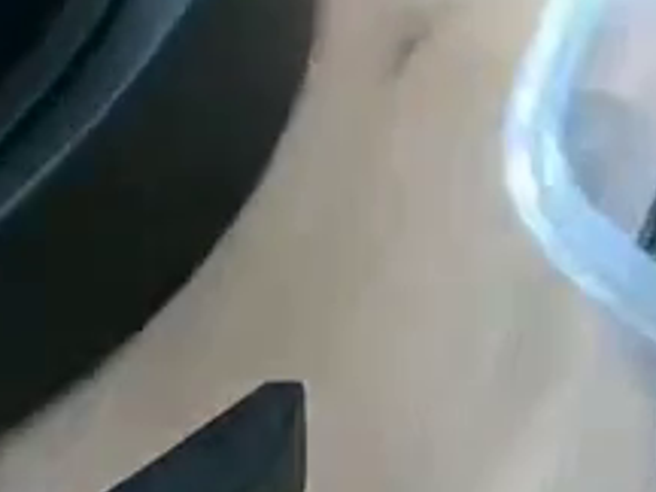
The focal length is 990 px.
1. How far away from the viewer does point (311, 299) sit?
150 mm.
2. I want to know how far point (283, 305) is from the camera.
151 mm.
3. Depth reading at point (68, 104)?
157 mm.
4. Give me the range from the camera to point (37, 432).
150 mm.
5. Check whether the distance from the camera to point (156, 198) exceeds 100 mm. Write 1 for yes and 0 for no.
1
6. Point (402, 165) — depth?
159 mm.
7. What's the camera depth reading for point (305, 353)?
145 mm.
8. How far does point (37, 432) sit from point (305, 353)?
42 mm.
